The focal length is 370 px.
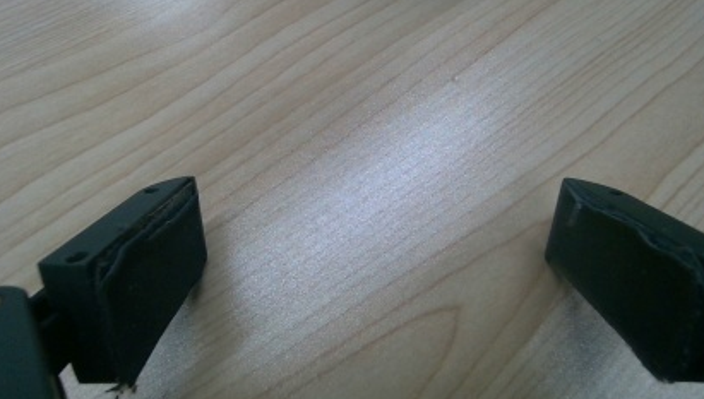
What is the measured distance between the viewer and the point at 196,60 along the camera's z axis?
0.412 feet

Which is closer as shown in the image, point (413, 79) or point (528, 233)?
point (528, 233)

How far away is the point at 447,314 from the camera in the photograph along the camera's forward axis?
94 mm

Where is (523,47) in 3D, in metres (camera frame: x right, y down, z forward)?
(0.060, -0.054, 0.130)

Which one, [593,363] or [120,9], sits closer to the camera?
[593,363]

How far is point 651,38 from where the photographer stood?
0.132 meters

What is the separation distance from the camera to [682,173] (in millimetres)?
110

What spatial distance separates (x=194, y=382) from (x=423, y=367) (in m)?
0.055

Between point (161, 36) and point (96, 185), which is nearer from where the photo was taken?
point (96, 185)

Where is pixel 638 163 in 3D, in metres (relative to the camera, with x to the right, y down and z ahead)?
(0.087, -0.011, 0.112)

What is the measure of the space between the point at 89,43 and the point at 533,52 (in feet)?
0.504

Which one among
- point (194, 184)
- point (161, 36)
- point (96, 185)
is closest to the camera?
point (194, 184)

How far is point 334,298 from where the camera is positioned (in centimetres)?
9.5

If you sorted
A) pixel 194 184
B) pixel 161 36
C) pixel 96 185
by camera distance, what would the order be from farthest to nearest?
pixel 161 36 > pixel 96 185 > pixel 194 184

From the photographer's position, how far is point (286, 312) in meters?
0.094

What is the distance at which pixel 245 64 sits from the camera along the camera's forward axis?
12.5 centimetres

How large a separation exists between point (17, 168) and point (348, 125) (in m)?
0.098

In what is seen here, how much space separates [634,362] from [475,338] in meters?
0.039

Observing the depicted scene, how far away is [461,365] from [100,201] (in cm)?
10.7

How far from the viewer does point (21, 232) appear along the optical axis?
10.1 centimetres

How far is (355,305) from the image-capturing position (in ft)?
0.311

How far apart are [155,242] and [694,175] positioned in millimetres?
146

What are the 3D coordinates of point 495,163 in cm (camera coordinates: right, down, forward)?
(4.3, -1.1, 11.1)
